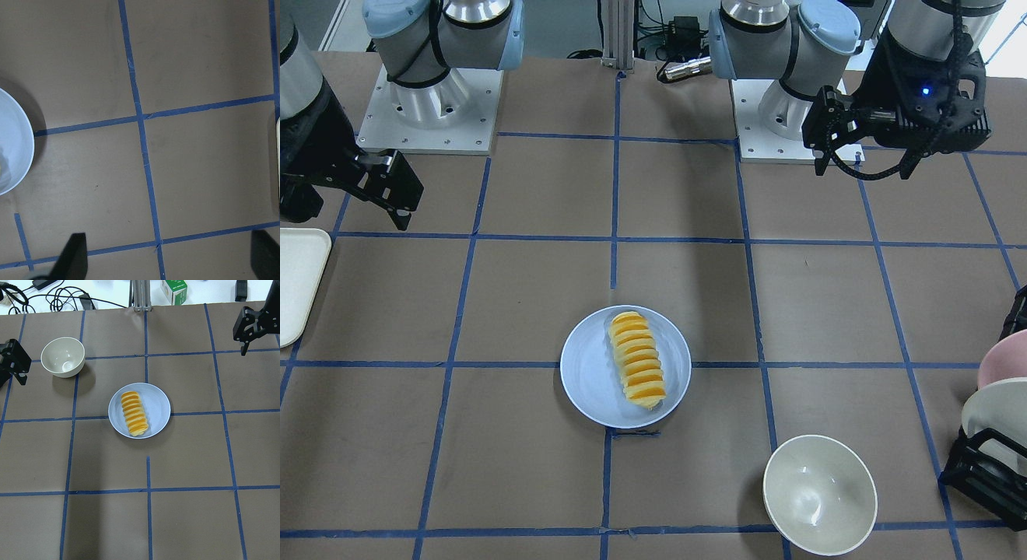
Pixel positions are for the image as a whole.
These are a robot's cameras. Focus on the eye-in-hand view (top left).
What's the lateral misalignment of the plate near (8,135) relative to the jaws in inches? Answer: Left by 9.8 in
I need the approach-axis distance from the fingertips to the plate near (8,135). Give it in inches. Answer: 12.0 in
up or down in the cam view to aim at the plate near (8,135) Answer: Up
